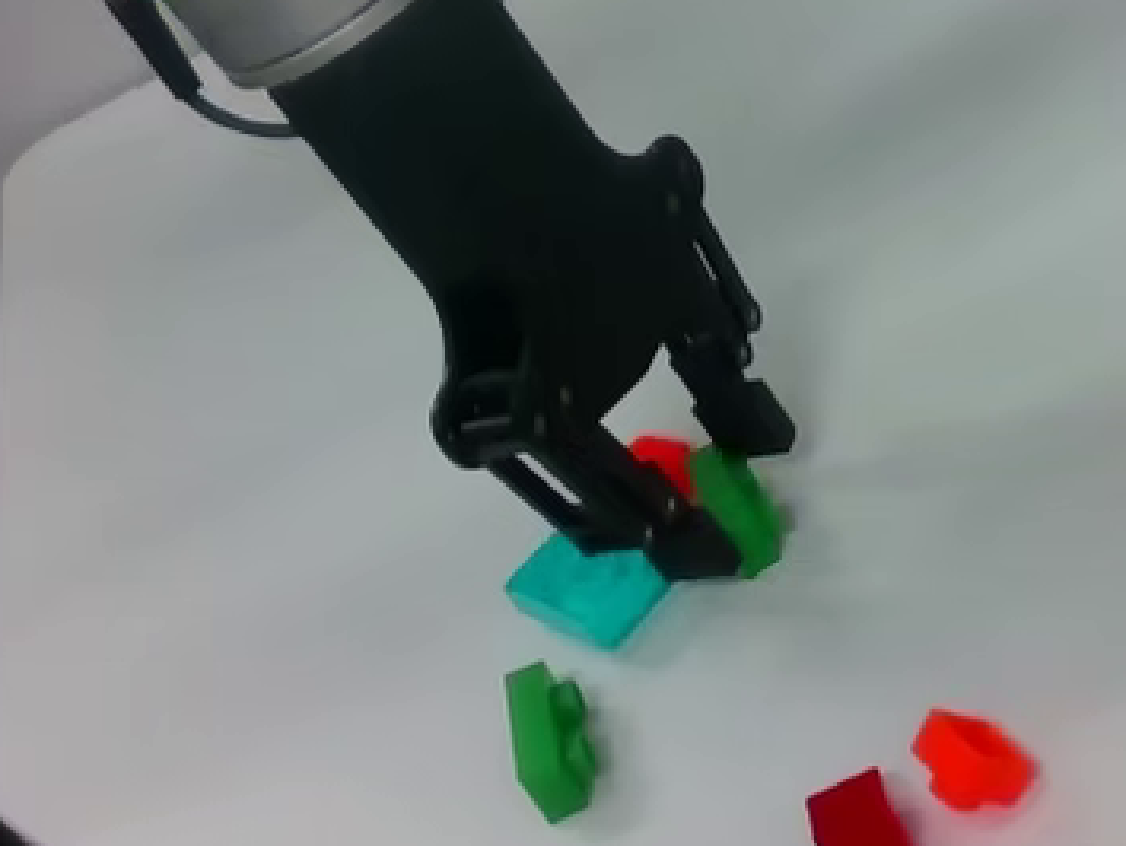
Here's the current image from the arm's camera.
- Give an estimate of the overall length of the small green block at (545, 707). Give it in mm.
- 34 millimeters
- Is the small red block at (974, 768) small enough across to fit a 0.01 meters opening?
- nope
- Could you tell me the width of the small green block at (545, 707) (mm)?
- 16 millimeters
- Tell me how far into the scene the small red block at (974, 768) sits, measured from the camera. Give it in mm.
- 350 millimeters
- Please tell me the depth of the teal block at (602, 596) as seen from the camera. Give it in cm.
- 42.9 centimeters
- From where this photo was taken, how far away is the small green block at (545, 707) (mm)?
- 403 millimeters
